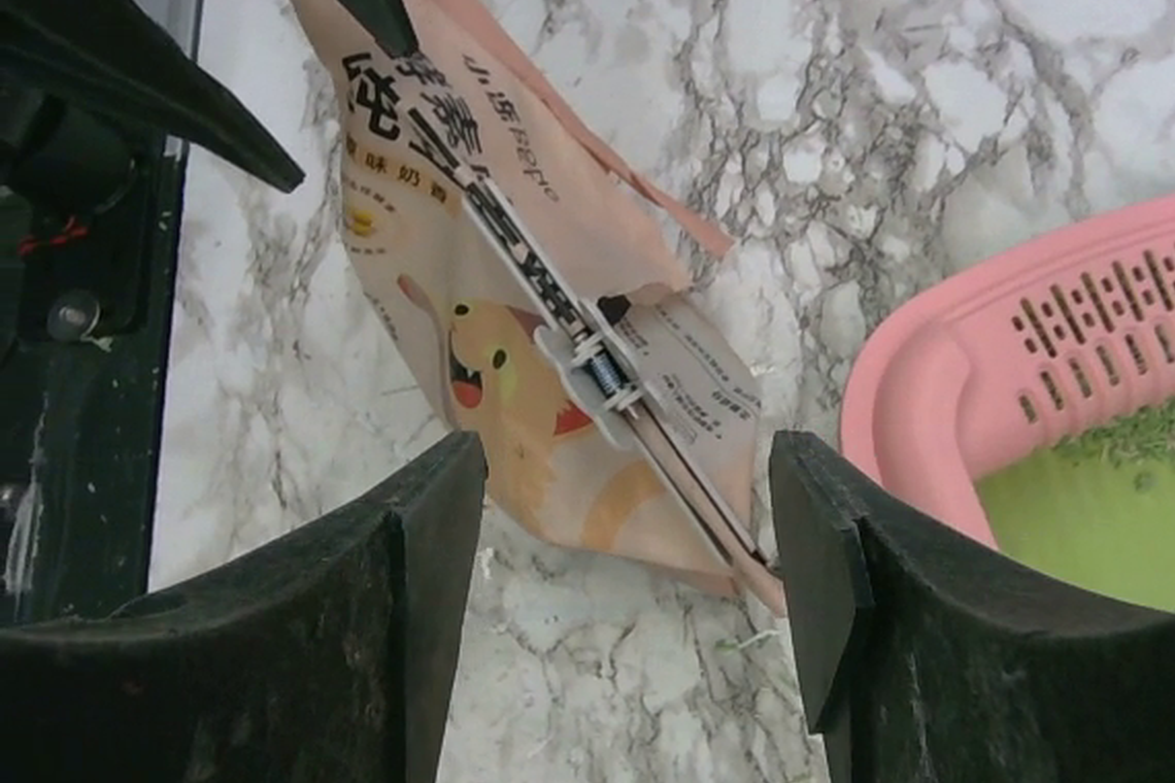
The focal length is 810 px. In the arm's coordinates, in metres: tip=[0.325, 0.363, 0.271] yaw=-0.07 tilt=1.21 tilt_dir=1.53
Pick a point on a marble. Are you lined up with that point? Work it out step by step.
Marble: at (903, 58)
Going straight down, the gripper lands at: (667, 527)
Gap right in the image ≈ 0.131 m
Gap up in the image ≈ 0.269 m
Image right, in the arm's axes = (cos(yaw), sin(yaw)) = (cos(-0.07), sin(-0.07)) = (0.998, -0.070)
Image up, in the arm's axes = (-sin(yaw), cos(yaw)) = (0.070, 0.998)
Move = gap right * image right + gap up * image up = 0.131 * (0.998, -0.070) + 0.269 * (0.070, 0.998) = (0.150, 0.259) m
Goal = tip + move = (0.325, 0.363) + (0.150, 0.259) = (0.475, 0.622) m
Length of the move = sqrt(0.150^2 + 0.259^2) = 0.299 m
Lined up (within 0.02 m)? 0.299 >= 0.02, so no
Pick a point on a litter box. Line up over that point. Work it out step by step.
Litter box: at (1097, 402)
Going straight down, the gripper lands at: (667, 527)
Gap right in the image ≈ 0.164 m
Gap up in the image ≈ 0.047 m
Image right, in the arm's axes = (cos(yaw), sin(yaw)) = (cos(-0.07), sin(-0.07)) = (0.998, -0.070)
Image up, in the arm's axes = (-sin(yaw), cos(yaw)) = (0.070, 0.998)
Move = gap right * image right + gap up * image up = 0.164 * (0.998, -0.070) + 0.047 * (0.070, 0.998) = (0.167, 0.035) m
Goal = tip + move = (0.325, 0.363) + (0.167, 0.035) = (0.492, 0.398) m
Length of the move = sqrt(0.167^2 + 0.035^2) = 0.171 m
Lined up before the move (within 0.02 m)? 0.171 >= 0.02, so no
